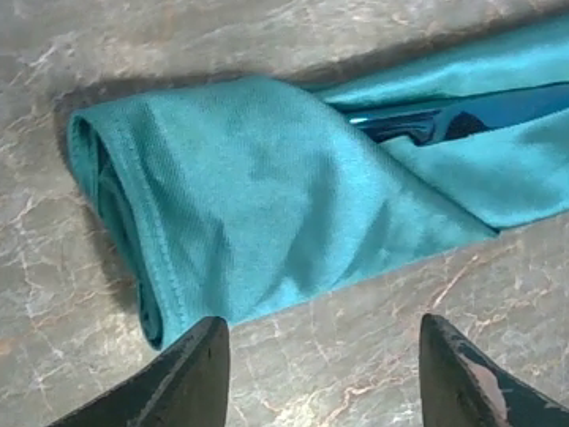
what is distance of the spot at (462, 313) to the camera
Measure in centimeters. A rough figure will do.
About 33cm.
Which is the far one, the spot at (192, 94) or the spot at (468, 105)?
The spot at (468, 105).
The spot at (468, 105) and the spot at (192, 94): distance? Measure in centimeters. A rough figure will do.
About 12cm.
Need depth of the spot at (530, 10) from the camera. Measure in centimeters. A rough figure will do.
About 29cm.
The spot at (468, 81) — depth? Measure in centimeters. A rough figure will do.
About 27cm.
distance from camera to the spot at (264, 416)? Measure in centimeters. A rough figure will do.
About 29cm.
